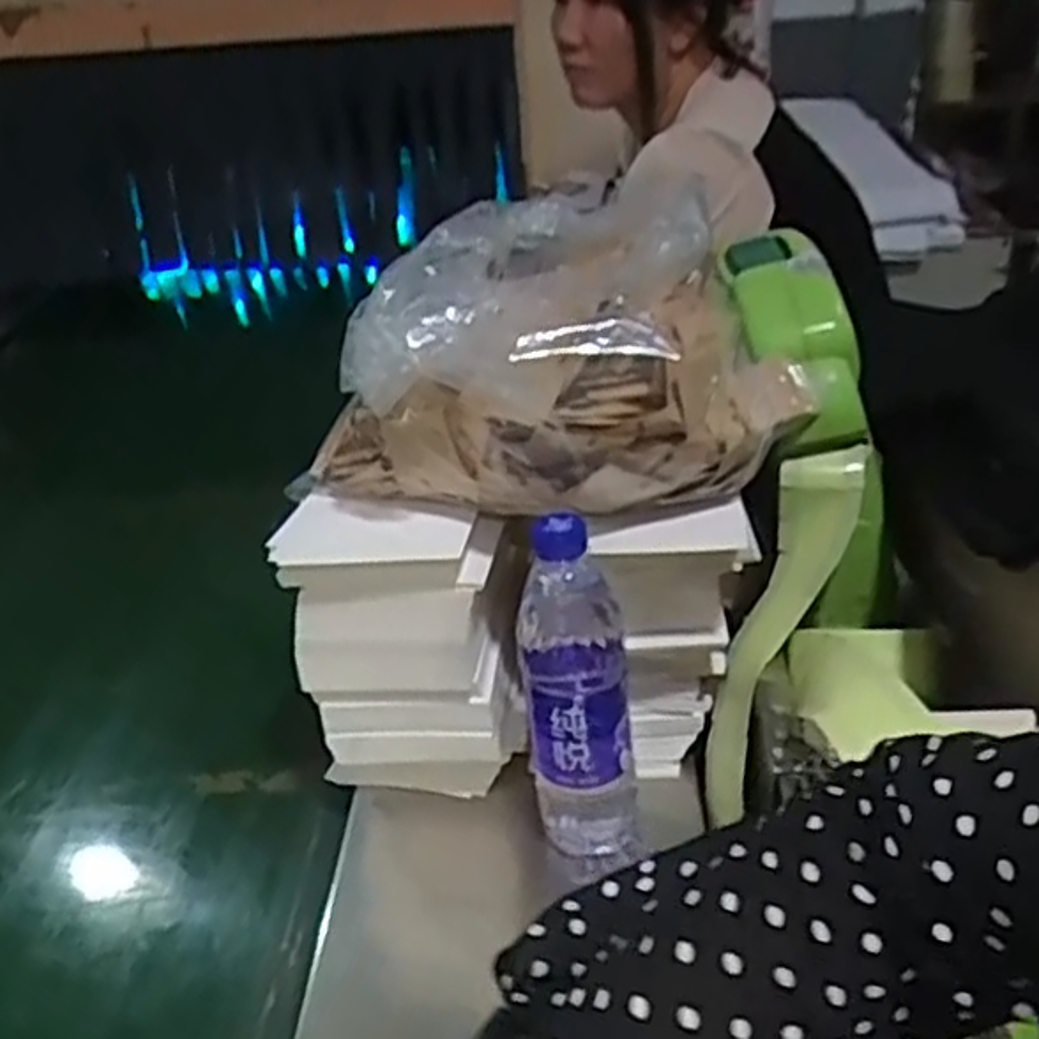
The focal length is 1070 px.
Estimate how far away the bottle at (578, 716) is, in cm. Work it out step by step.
Edges: (557, 513), (597, 875)
True span ≈ 21.8 cm
Apparent span = √((597 - 557)² + (875 - 513)²) = 364 px
Depth = focal length × true span / apparent span = 1070 × 21.8 / 364 = 64.1 cm
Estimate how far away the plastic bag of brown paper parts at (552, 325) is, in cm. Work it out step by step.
Edges: (292, 483), (812, 415)
True span ≈ 32.8 cm
Apparent span = √((812 - 292)² + (483 - 415)²) = 524 px
Depth = focal length × true span / apparent span = 1070 × 32.8 / 524 = 67.0 cm
